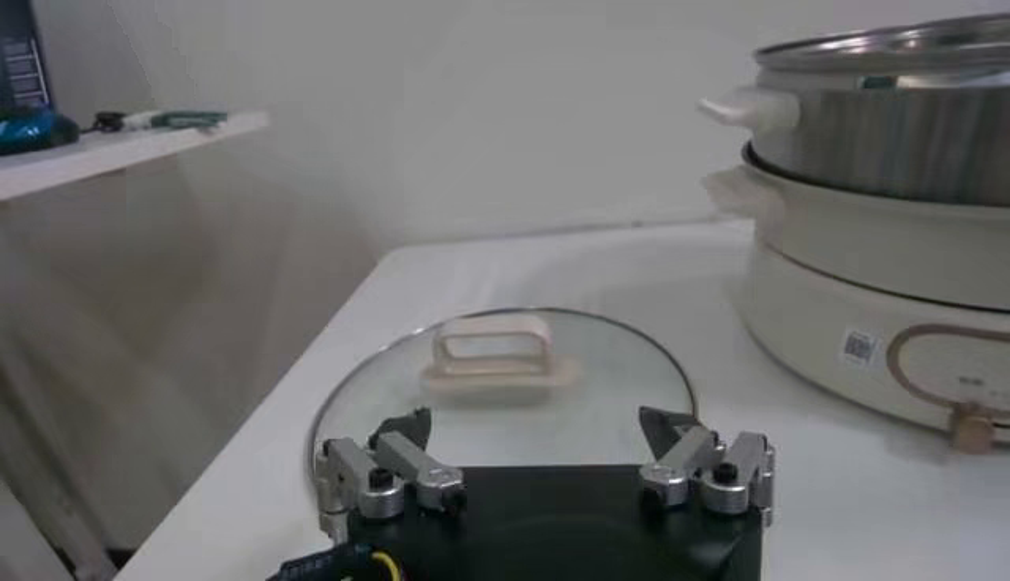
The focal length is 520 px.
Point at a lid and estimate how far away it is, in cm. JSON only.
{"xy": [548, 414], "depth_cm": 38.2}
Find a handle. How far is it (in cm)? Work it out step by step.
Position in the image: (763, 109)
Endpoints: (701, 110), (799, 110)
Apparent size = 799 - 701 = 98 px
Actual size ~ 6.0 cm
Distance = focal length * actual size / apparent size = 520 * 6.0 / 98 = 31.8 cm
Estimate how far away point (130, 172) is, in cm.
76.9
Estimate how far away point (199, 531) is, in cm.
32.2
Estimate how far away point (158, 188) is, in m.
0.776
